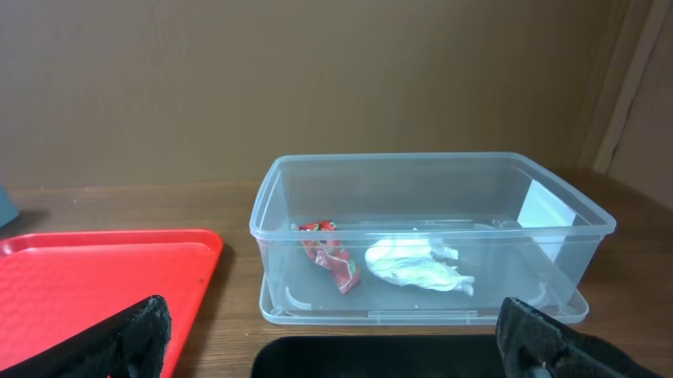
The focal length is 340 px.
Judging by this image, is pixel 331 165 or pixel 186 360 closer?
pixel 186 360

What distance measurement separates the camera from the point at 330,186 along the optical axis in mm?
457

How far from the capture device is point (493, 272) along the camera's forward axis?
0.311 metres

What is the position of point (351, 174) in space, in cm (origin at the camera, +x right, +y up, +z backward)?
(2.4, 1.7, -44.8)

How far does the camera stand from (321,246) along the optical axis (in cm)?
29.0

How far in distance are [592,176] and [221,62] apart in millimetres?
690

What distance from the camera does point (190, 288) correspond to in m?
0.375

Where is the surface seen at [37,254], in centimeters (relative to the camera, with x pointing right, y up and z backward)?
(-37.9, -8.5, -43.2)

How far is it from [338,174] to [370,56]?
22.1 centimetres

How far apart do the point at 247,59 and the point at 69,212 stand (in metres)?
0.372

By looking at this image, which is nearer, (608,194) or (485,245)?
(485,245)

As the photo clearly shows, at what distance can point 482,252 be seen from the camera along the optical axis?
29.7 centimetres

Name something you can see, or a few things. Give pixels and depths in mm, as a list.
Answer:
- wadded white tissue [414,261]: 303 mm
- crumpled red wrapper [328,257]: 297 mm

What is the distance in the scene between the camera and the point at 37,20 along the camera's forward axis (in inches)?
19.64

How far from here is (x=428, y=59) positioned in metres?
0.547

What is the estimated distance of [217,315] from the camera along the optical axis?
34.0cm

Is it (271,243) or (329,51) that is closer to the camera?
(271,243)

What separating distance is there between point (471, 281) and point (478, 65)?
0.387m
